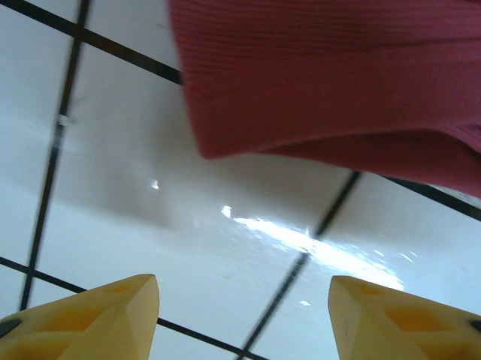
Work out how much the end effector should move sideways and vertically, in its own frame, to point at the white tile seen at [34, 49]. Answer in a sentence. Aligning the claw with the white tile seen at [34, 49] in the tool frame takes 6.7 cm to the left and 6.9 cm up.
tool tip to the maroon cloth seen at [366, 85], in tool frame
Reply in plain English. 3.3 cm to the right, 6.0 cm up and 1.5 cm forward, gripper frame.
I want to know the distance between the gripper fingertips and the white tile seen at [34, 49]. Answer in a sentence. Distance is 10.1 cm.
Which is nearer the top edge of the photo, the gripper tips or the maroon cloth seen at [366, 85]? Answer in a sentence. The maroon cloth seen at [366, 85] is closer to the top edge than the gripper tips.
